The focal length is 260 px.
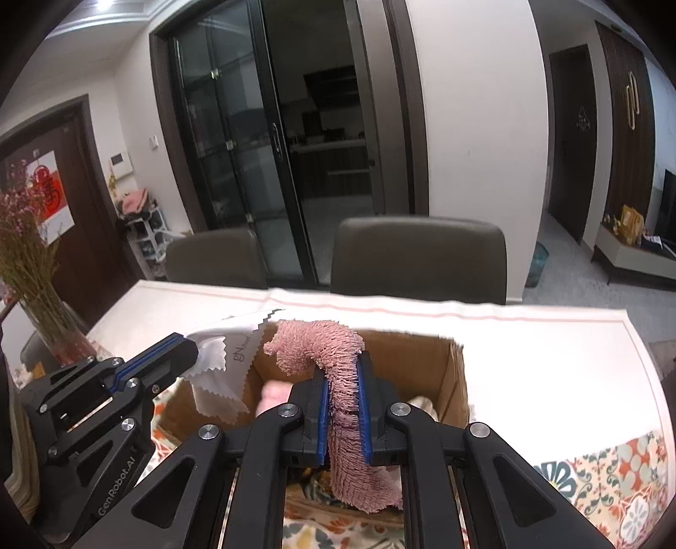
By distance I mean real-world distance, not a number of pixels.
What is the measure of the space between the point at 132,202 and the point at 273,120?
4.065ft

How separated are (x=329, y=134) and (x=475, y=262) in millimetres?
3285

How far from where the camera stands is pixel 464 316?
0.414 metres

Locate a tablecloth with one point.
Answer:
(625, 486)

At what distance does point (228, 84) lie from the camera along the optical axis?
1036 millimetres

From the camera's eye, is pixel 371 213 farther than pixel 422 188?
Yes

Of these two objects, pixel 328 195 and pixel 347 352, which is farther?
pixel 328 195

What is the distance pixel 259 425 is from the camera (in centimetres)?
6.9

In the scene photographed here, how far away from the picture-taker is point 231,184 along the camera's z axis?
1.473m

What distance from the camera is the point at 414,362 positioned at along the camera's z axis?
225 millimetres

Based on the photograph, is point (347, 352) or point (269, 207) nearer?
point (347, 352)

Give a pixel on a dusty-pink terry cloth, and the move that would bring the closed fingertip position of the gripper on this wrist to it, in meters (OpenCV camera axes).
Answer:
(338, 351), offset (-0.003, -0.012, -0.024)

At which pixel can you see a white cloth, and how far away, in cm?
(220,359), 14.9 cm

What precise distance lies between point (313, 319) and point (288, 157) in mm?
1141

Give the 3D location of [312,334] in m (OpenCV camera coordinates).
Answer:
(-0.013, 0.019, 0.115)

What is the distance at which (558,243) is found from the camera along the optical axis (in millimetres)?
1859

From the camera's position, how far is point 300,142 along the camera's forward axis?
3.146 metres

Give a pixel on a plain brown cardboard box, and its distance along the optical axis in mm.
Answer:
[448,380], 204 mm

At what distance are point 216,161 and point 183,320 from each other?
4.362 feet

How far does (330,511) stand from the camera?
0.109 m

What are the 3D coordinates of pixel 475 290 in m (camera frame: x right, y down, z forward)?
(0.270, -0.002, 0.478)
